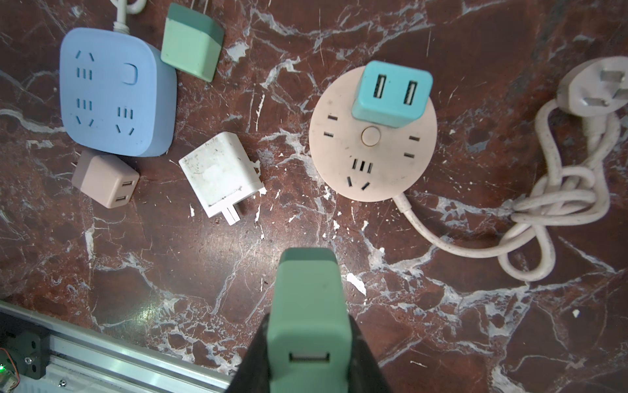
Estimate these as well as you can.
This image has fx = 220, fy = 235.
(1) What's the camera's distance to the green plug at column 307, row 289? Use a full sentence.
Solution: The range from the camera to the green plug at column 307, row 289 is 7.9 centimetres.
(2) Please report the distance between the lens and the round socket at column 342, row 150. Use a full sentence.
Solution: By my estimate, the round socket at column 342, row 150 is 18.3 centimetres from the camera.
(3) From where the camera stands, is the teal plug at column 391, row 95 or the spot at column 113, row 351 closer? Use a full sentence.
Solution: In the comparison between the teal plug at column 391, row 95 and the spot at column 113, row 351, the closer to the camera is the teal plug at column 391, row 95.
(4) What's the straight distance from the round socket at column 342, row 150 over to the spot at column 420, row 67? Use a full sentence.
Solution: The estimated distance from the spot at column 420, row 67 to the round socket at column 342, row 150 is 9.9 centimetres.
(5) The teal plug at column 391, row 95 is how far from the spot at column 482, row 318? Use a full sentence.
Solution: The spot at column 482, row 318 and the teal plug at column 391, row 95 are 22.7 centimetres apart.
